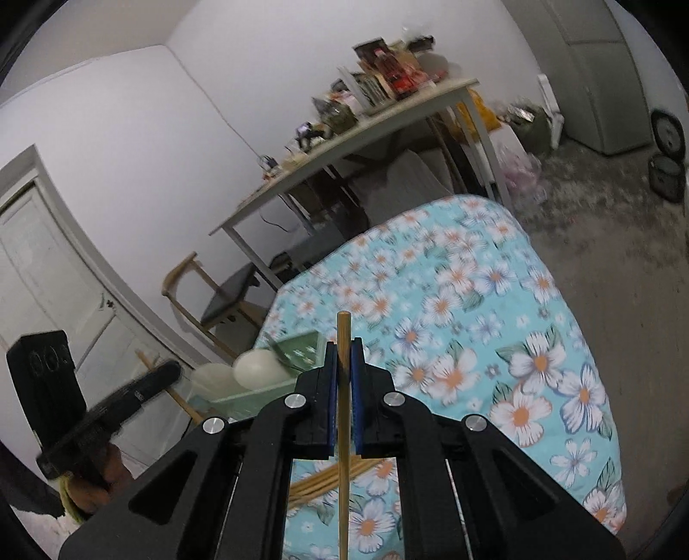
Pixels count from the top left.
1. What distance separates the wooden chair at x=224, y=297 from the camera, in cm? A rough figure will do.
It's roughly 132 cm from the lens.
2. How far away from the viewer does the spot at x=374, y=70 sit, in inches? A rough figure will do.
Depth: 46 in.
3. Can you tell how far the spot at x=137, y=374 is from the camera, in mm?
Approximately 1196 mm.
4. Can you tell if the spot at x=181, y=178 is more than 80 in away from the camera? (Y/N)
N
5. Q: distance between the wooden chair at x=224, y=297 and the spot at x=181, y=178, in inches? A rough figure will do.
Around 38 in.
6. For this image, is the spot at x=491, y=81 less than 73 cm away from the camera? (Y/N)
N
